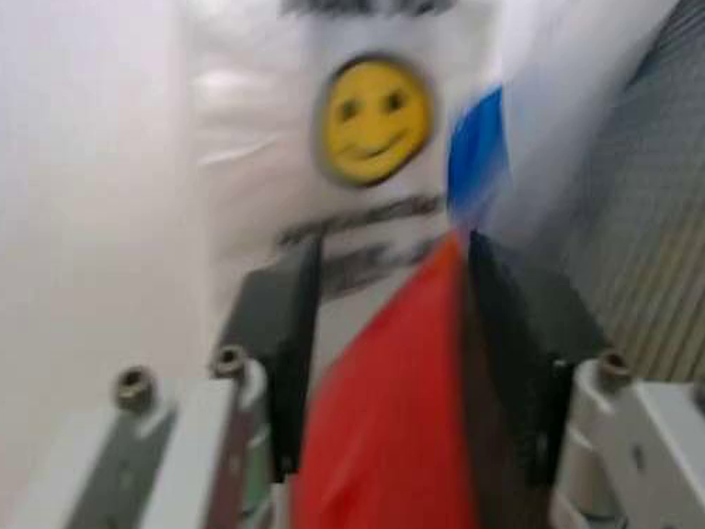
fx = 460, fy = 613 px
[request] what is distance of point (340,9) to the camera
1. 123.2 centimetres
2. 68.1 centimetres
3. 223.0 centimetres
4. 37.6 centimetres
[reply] 4.
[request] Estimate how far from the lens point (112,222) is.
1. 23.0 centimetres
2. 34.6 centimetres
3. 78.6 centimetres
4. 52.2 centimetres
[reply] 2.
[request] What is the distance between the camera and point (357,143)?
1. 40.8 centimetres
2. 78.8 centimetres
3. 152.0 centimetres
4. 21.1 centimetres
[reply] 1.
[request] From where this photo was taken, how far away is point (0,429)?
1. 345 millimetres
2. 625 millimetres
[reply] 1.
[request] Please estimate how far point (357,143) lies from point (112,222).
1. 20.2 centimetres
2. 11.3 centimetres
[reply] 1.
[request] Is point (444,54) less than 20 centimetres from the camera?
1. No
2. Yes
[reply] 1.
